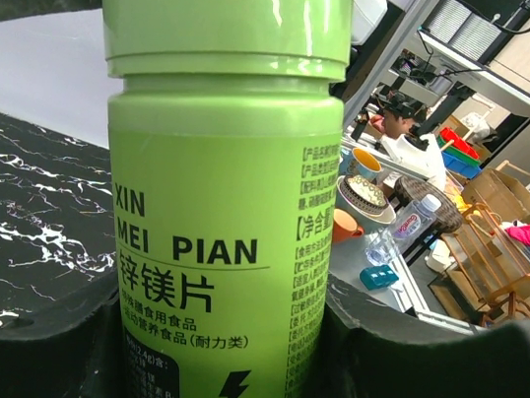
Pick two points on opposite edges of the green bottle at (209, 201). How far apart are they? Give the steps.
True size ≈ 4.5 cm
Opposite edges: (114, 201), (333, 201)
Apparent size = 333 − 114 = 219 px
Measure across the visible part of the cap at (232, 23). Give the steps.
True size ≈ 4.8 cm
Opposite edges: (104, 23), (351, 23)
Apparent size = 351 − 104 = 247 px
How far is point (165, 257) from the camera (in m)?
0.073
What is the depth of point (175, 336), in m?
0.077
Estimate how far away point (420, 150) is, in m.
1.328
